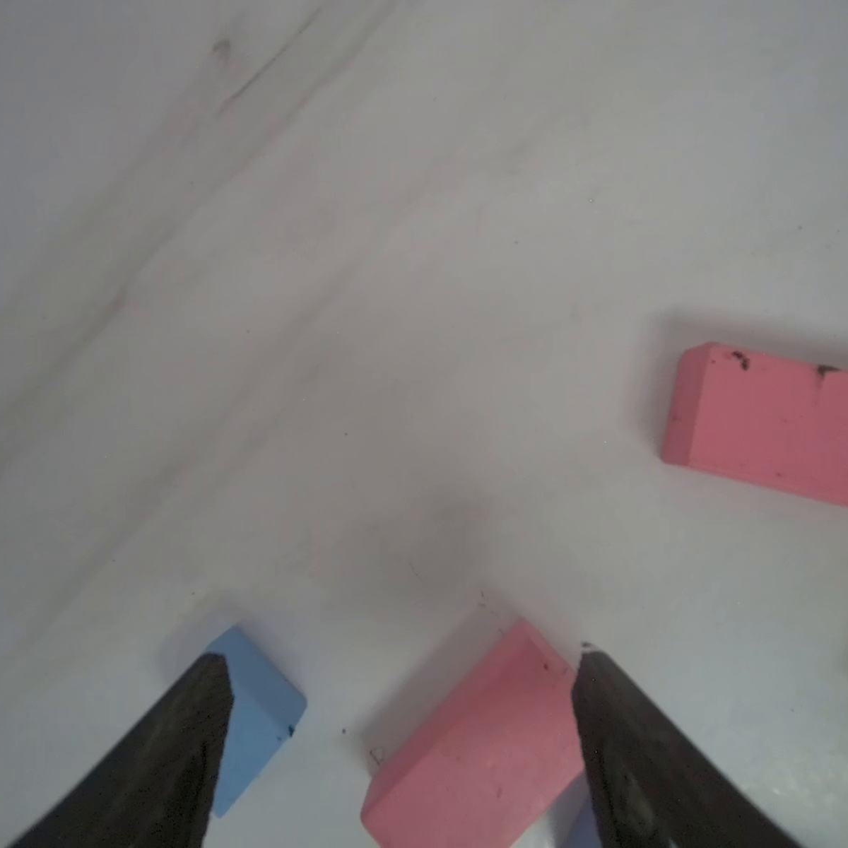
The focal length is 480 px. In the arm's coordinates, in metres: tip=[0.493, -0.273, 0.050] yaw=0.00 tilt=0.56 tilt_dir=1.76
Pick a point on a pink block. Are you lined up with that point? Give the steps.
Pink block: at (472, 743)
Where the gripper would land: (420, 620)
Gap right in the picture ~ 0.014 m
Gap up in the picture ~ -0.023 m
Picture right, in the arm's axes = (cos(yaw), sin(yaw)) = (cos(0.00), sin(0.00)) = (1.000, 0.000)
Picture up, in the arm's axes = (-sin(yaw), cos(yaw)) = (0.000, 1.000)
Move = gap right * picture right + gap up * picture up = 0.014 * (1.000, 0.000) + (-0.023) * (0.000, 1.000) = (0.014, -0.023) m
New position = tip + move = (0.493, -0.273) + (0.014, -0.023) = (0.507, -0.296) m
Length of the move = sqrt(0.014**2 + (-0.023)**2) = 0.027 m
Lined up (within 0.02 m)? 0.027 >= 0.02, so no
